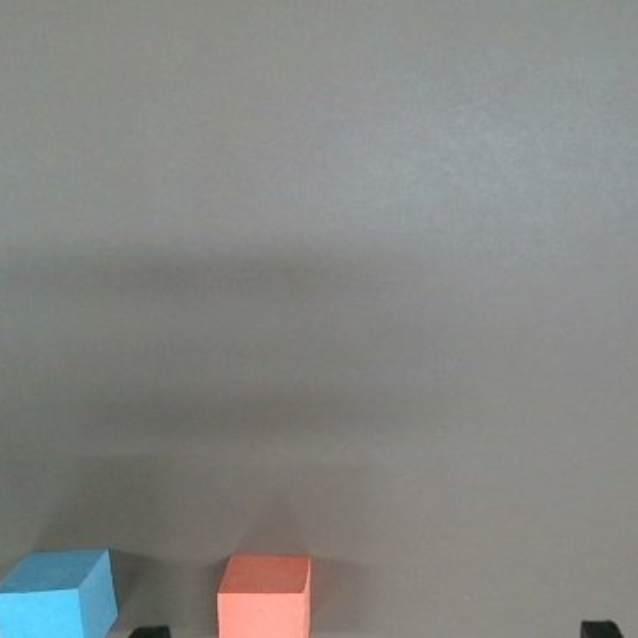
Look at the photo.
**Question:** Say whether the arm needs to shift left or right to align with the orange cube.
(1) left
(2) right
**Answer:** (1) left

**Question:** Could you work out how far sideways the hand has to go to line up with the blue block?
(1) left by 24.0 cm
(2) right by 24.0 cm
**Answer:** (1) left by 24.0 cm

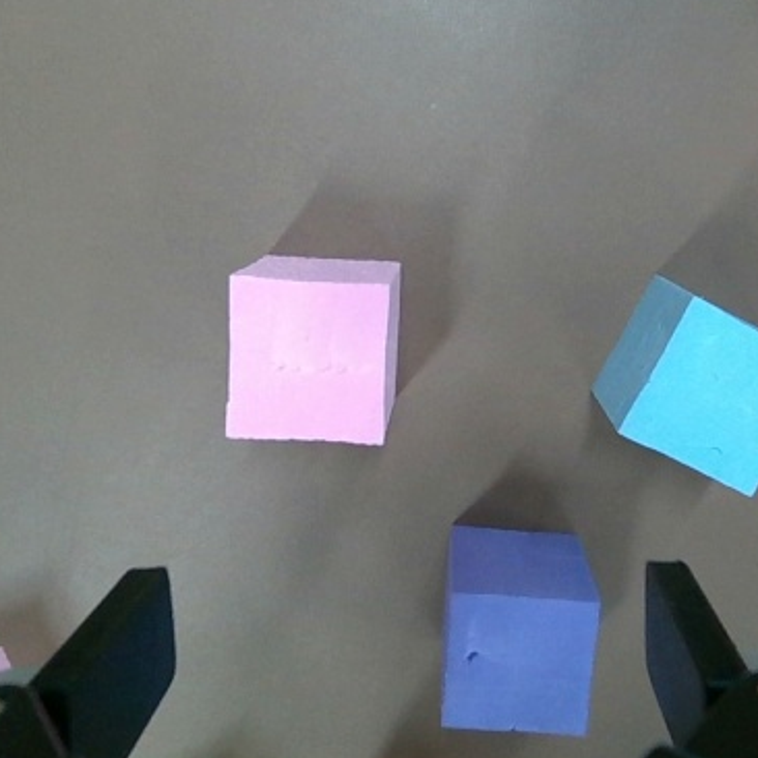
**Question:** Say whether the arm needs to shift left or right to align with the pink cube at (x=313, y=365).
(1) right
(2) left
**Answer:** (2) left

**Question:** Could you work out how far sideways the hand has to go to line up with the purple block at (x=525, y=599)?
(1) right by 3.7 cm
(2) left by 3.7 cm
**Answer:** (1) right by 3.7 cm

